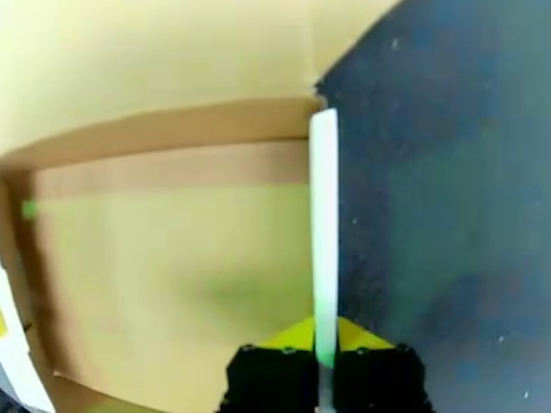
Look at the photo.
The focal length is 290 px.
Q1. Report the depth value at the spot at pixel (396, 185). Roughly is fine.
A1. 10 cm.

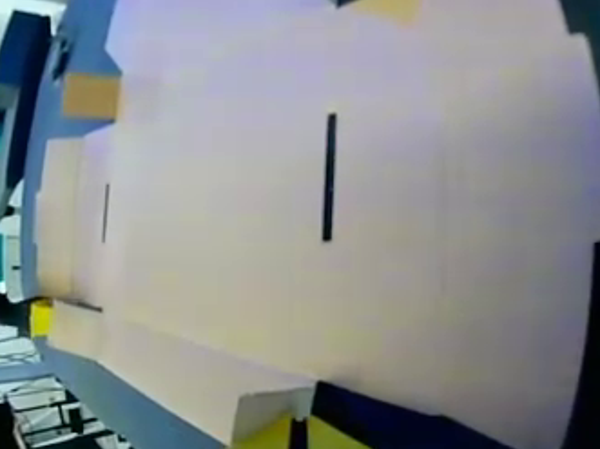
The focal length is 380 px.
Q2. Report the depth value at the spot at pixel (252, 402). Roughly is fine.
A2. 10 cm.

